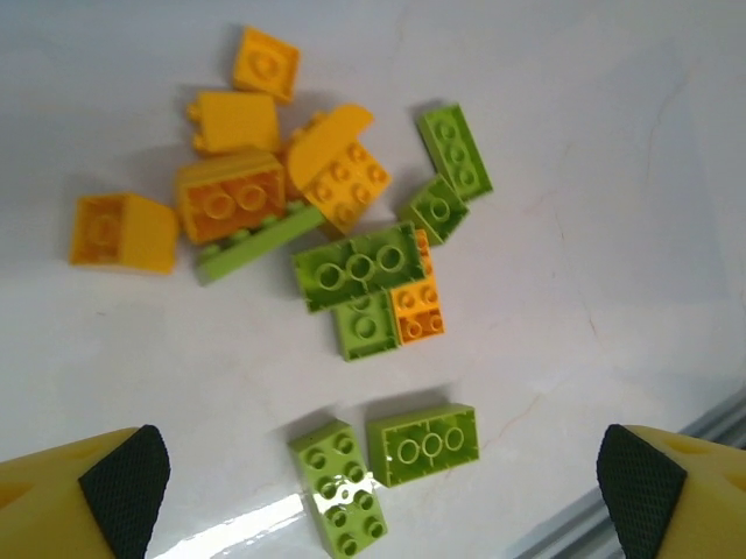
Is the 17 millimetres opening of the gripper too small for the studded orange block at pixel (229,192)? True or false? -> true
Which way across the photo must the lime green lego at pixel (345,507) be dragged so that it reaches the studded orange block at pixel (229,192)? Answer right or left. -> left
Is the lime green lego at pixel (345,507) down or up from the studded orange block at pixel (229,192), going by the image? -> down
